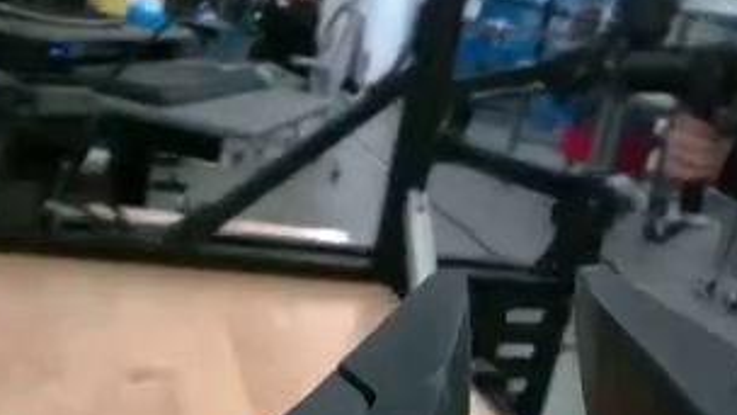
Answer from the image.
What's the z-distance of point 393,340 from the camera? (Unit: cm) about 8.2 cm
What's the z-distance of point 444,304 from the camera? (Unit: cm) about 9.2 cm
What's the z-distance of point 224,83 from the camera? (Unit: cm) about 160.5 cm
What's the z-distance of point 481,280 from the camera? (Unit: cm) about 90.3 cm
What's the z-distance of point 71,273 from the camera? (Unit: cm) about 72.2 cm
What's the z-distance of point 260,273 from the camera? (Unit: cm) about 81.5 cm
